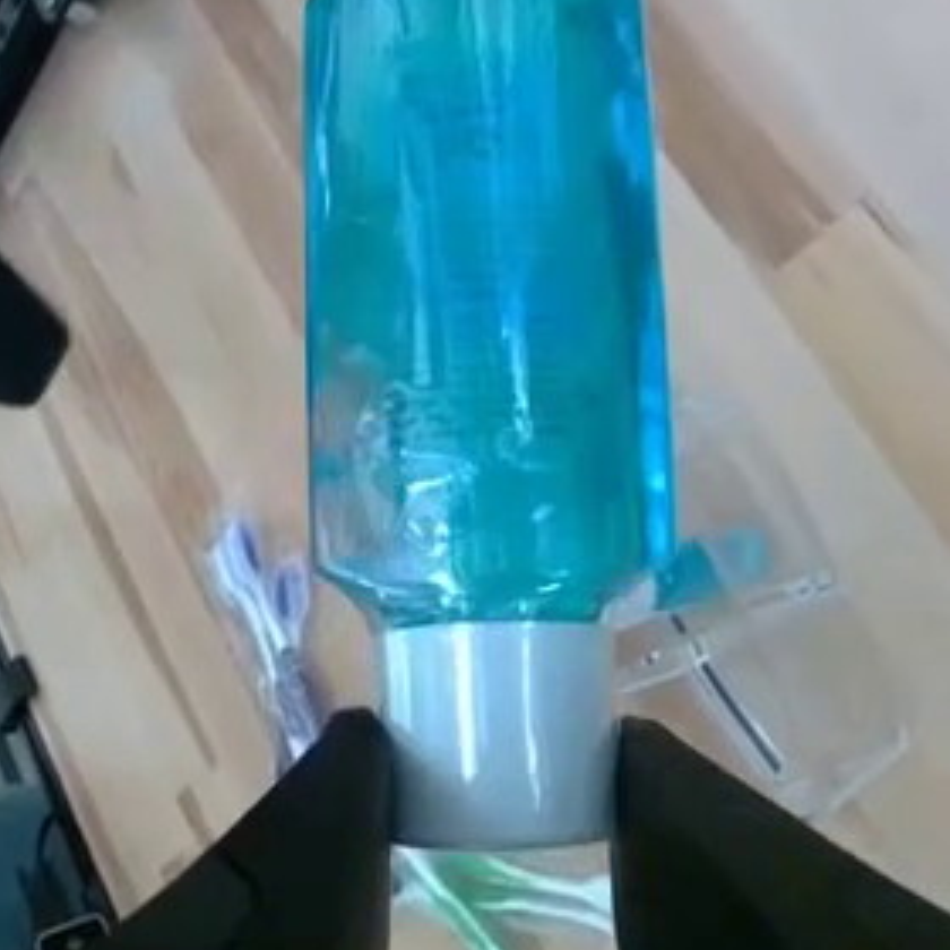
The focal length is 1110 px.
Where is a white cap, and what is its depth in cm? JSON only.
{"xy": [497, 687], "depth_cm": 9.6}
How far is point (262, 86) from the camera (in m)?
0.499
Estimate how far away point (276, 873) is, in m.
0.073
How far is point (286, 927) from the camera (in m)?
0.066
